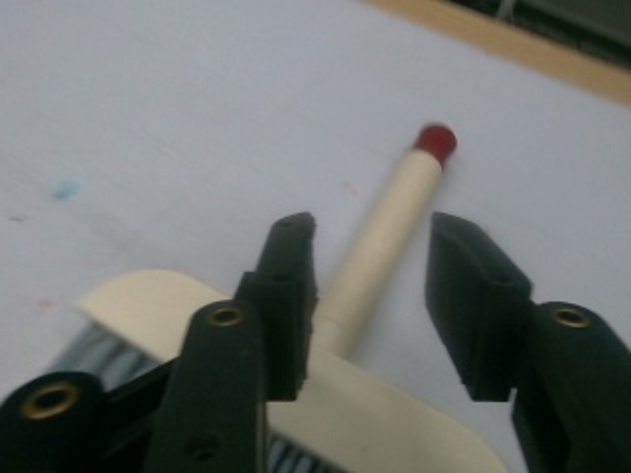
> Out of the brush handle at (383, 237) and pixel (22, 26), which is closer in?
brush handle at (383, 237)
> What's the range from the camera to pixel (353, 182)? Measure in m. Just the number.
0.212
> distance camera pixel (89, 251)
Measure in m. Just the number.
0.179
> From this vantage point, how far off is pixel (56, 180)? Measure in m. Just the number.
0.199
> Check which of pixel (555, 69) and pixel (18, 75) is farther from the camera.
pixel (555, 69)
> What's the distance to pixel (196, 62) from the camera position? Measure in m. Just the number.
0.256
